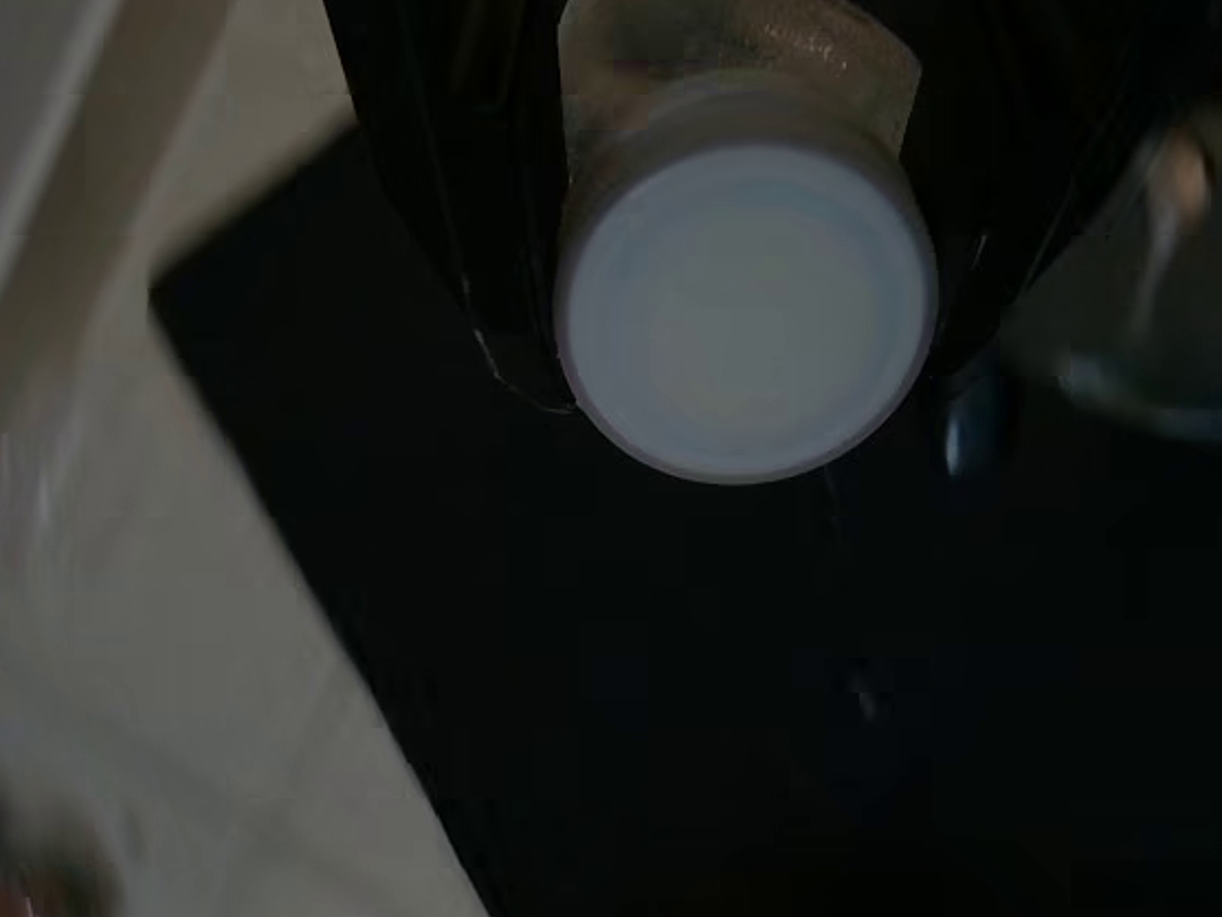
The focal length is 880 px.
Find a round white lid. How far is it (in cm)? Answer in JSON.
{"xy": [748, 311], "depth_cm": 7.9}
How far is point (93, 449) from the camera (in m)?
0.79
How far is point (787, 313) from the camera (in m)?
0.08
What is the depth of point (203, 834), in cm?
78.3
